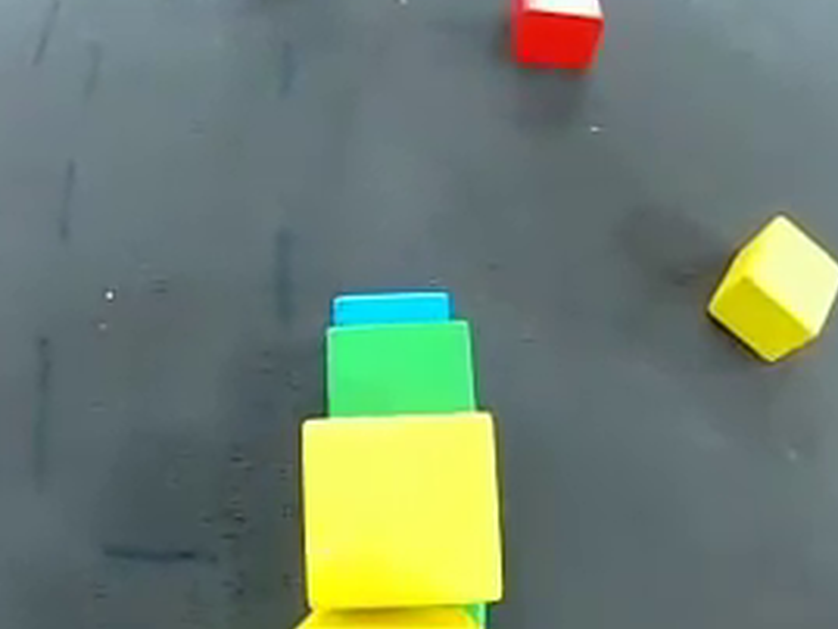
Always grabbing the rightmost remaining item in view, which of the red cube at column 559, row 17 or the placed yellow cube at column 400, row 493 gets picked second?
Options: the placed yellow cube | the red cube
the placed yellow cube
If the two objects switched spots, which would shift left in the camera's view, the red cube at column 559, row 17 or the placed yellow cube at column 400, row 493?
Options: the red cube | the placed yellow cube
the red cube
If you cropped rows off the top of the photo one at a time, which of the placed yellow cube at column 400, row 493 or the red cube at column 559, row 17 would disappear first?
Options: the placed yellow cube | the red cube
the red cube
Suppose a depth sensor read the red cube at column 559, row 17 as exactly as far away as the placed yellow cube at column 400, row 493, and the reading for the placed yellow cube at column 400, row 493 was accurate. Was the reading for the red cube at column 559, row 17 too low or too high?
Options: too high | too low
too low
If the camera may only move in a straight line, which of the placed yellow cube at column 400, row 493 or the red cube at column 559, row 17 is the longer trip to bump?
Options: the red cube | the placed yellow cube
the red cube
